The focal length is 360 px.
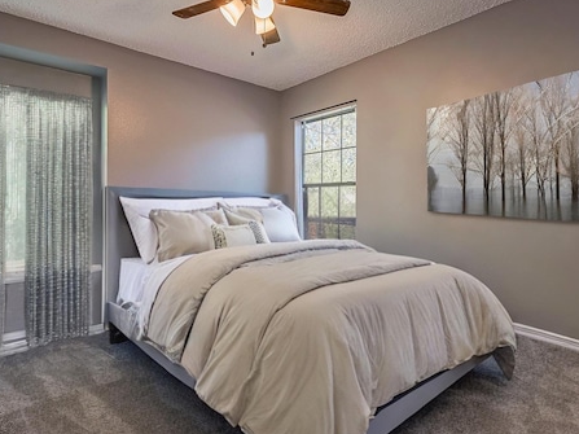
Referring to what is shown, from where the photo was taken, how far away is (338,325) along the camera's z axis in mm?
1420

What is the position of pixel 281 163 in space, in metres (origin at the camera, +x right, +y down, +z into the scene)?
(-0.10, -0.69, 4.54)

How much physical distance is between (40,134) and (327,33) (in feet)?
8.17

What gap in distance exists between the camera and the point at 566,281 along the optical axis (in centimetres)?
244

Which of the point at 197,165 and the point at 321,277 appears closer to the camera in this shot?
the point at 321,277

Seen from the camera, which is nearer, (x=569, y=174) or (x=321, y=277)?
(x=321, y=277)

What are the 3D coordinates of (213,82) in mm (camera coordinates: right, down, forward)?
(-831, -1475, 3841)

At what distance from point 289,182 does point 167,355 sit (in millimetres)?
2810

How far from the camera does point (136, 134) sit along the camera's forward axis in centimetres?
328

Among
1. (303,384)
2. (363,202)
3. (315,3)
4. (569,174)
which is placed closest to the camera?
(303,384)

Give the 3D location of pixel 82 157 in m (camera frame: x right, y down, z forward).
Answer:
(-1.78, -0.52, 3.08)

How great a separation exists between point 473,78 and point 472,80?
0.8 inches

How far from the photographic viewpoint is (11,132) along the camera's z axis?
109 inches

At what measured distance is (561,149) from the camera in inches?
93.5

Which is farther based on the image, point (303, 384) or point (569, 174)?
point (569, 174)

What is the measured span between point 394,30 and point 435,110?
2.53 ft

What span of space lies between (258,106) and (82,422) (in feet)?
11.3

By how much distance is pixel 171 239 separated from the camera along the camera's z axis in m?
2.68

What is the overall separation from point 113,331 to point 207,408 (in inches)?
54.9

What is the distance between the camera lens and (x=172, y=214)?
2825 millimetres

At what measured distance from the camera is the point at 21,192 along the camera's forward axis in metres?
2.82

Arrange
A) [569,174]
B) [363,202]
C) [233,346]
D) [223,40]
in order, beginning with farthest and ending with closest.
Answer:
[363,202]
[223,40]
[569,174]
[233,346]

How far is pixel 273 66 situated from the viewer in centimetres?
370
